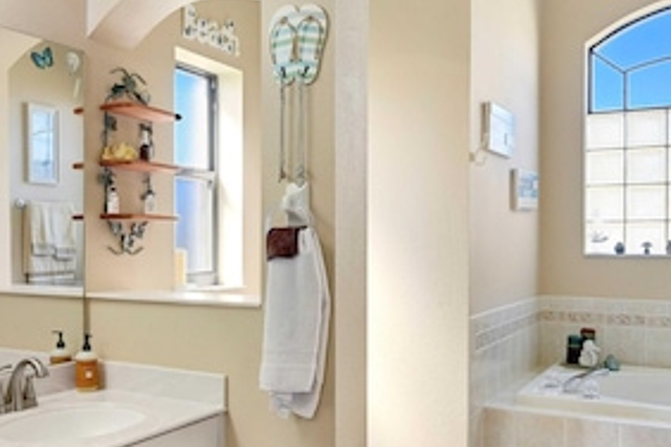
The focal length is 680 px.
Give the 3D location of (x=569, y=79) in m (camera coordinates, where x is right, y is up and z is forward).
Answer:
(1.44, 0.89, 4.41)

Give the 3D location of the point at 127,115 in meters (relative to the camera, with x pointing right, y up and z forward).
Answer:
(-0.84, 0.43, 2.70)

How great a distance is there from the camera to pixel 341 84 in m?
2.10

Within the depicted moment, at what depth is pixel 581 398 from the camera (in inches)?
130

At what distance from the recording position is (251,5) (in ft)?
13.4

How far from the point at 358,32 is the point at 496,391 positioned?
80.4 inches

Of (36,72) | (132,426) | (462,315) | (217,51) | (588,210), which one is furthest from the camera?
(588,210)

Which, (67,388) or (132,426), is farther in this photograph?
(67,388)

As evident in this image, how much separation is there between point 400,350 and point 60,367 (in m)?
1.56

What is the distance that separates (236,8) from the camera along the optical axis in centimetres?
396

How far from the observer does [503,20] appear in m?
3.63

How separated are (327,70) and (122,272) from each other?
4.03ft

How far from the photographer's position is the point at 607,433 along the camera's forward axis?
3089mm

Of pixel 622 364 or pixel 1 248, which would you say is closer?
pixel 1 248

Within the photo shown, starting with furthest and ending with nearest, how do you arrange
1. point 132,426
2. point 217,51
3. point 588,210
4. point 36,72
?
point 588,210 → point 217,51 → point 36,72 → point 132,426

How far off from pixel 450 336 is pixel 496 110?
112 cm

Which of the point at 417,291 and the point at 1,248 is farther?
the point at 417,291

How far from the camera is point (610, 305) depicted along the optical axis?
167 inches

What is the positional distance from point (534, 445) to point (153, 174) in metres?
2.12

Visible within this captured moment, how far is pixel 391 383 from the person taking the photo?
3257mm

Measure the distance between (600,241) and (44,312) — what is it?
3368mm

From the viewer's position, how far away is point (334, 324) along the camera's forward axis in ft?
6.80

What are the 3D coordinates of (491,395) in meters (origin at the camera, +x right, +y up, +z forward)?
(0.75, -0.85, 3.39)
